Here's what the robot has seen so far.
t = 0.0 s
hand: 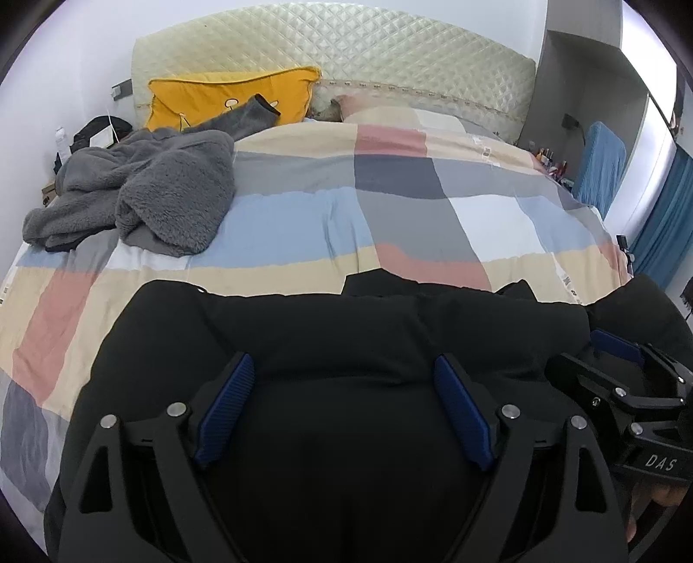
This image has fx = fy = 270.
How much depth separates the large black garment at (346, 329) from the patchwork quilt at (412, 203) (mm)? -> The gap is 308 mm.
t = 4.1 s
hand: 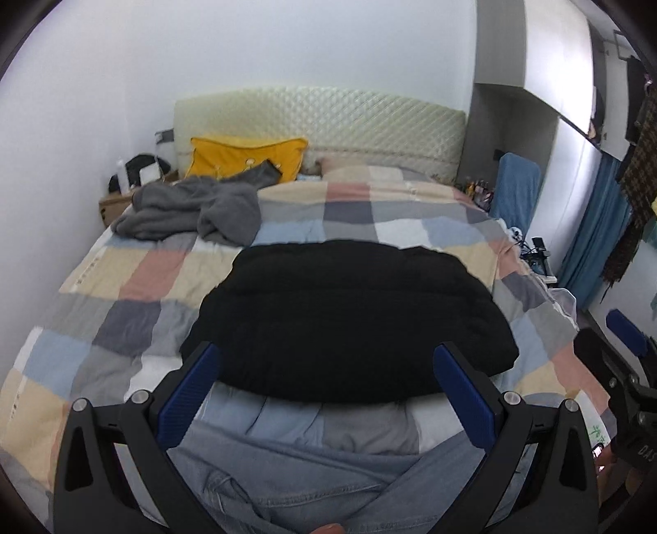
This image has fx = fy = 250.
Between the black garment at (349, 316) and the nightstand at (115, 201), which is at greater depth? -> Looks like the nightstand.
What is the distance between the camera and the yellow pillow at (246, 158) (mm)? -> Approximately 1152 mm.
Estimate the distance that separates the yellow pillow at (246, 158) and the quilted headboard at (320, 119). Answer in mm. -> roughly 447 mm
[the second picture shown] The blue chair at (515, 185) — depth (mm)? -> Somewhere near 1006 mm.
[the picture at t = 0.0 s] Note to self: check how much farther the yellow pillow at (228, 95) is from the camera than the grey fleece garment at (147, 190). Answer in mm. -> The gap is 363 mm.
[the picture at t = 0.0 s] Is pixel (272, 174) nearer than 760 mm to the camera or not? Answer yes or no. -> yes
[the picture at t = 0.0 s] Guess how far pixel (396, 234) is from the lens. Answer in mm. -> Approximately 369 mm.
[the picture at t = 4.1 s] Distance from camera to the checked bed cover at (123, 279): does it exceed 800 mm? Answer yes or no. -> no
